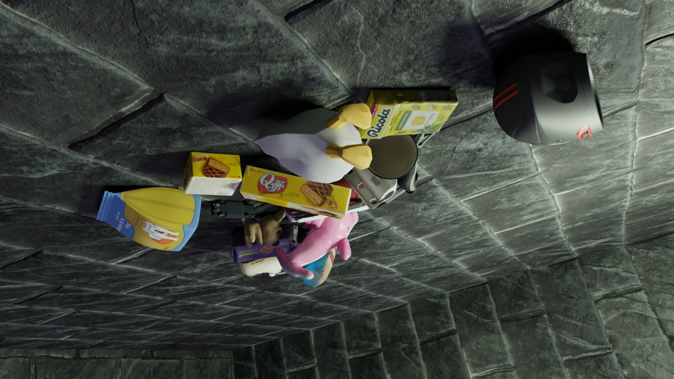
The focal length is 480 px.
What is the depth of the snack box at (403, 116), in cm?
95.8
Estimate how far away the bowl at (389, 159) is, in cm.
104.0
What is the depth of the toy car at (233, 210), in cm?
123.0
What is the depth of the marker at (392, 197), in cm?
137.4
